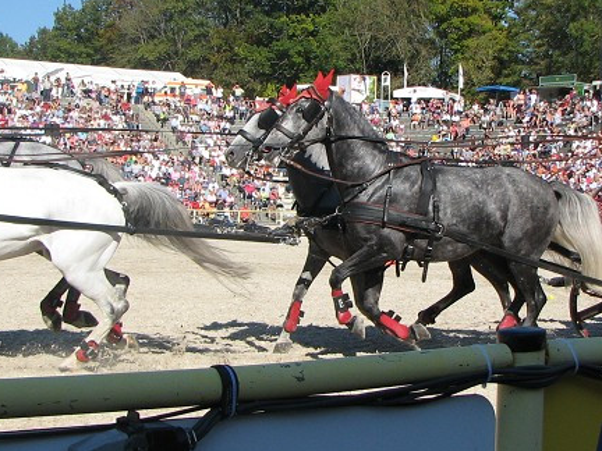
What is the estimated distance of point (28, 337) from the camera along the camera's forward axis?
376 inches

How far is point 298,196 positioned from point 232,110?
26.1m

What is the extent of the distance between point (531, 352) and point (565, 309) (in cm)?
1065

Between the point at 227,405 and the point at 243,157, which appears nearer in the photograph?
the point at 227,405

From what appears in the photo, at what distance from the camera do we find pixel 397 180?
27.5ft

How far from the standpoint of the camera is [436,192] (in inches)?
331

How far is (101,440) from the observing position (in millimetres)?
1850

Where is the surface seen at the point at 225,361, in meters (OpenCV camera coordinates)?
(-0.62, 1.12, 8.15)

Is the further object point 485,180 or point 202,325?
point 202,325

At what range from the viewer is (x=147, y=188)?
901 cm

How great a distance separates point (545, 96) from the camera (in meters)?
48.2

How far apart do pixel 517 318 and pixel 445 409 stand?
6934 millimetres

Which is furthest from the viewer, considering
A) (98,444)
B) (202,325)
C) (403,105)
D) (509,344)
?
(403,105)

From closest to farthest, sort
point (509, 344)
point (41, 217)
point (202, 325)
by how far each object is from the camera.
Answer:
point (509, 344)
point (41, 217)
point (202, 325)

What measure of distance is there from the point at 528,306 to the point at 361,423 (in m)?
6.92

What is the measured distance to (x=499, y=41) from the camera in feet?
194

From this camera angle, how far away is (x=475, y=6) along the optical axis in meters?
59.6

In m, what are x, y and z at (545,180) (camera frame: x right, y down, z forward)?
(2.32, -0.42, 8.93)

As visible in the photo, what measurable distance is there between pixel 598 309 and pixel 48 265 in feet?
32.3

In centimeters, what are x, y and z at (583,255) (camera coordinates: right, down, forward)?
(253, 27, 847)

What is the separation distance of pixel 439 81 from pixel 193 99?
27.5 metres

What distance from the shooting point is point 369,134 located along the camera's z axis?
28.4 feet

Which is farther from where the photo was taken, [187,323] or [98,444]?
[187,323]
